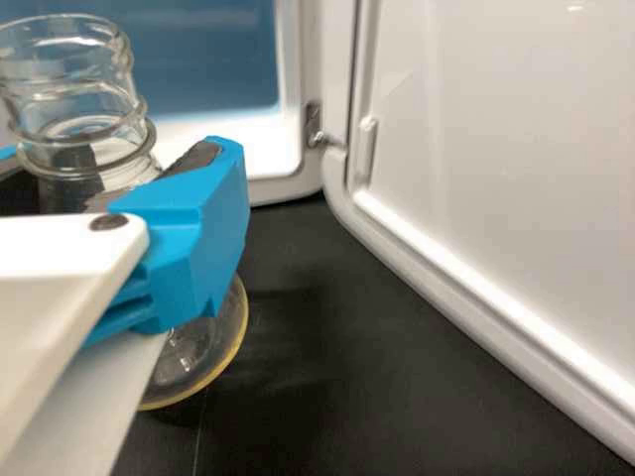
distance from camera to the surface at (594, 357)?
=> The surface at (594, 357) sits about 17.7 centimeters away.
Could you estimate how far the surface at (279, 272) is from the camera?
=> It's about 27.3 centimeters away.
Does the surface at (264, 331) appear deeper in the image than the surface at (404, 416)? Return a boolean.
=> True
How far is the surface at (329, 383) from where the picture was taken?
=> About 21.8 centimeters.
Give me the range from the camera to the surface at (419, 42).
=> It's roughly 19.2 centimeters from the lens.
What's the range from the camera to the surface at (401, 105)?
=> Estimated at 21.4 centimeters.
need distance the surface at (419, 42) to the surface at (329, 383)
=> I get 16.6 centimeters.
